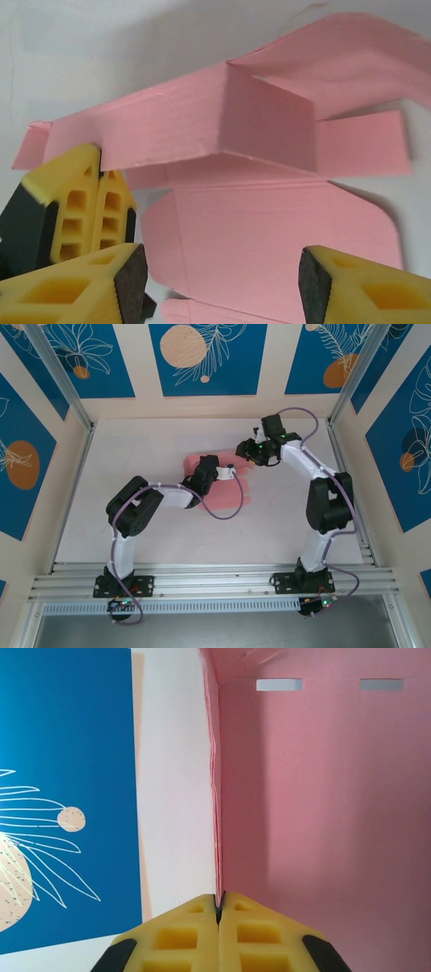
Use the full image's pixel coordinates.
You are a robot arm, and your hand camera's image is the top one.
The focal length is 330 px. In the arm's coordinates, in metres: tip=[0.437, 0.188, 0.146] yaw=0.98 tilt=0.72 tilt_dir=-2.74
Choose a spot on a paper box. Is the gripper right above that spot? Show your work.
Paper box: at (261, 226)
Going straight down, the gripper lands at: (349, 182)
Gap right in the picture ≈ -0.061 m
Gap up in the picture ≈ -0.042 m
Picture right, in the arm's axes = (cos(yaw), sin(yaw)) = (cos(0.98), sin(0.98)) = (0.557, 0.830)
Picture up, in the arm's axes = (-sin(yaw), cos(yaw)) = (-0.830, 0.557)
Move = gap right · picture right + gap up · picture up = -0.061 · (0.557, 0.830) + (-0.042) · (-0.830, 0.557) = (0.001, -0.074) m
New position = tip + move = (0.437, 0.188) + (0.001, -0.074) = (0.438, 0.114) m
Distance to move = √(0.001² + (-0.074)²) = 0.074 m
Lined up (within 0.02 m)? 0.074 ≥ 0.02, so no
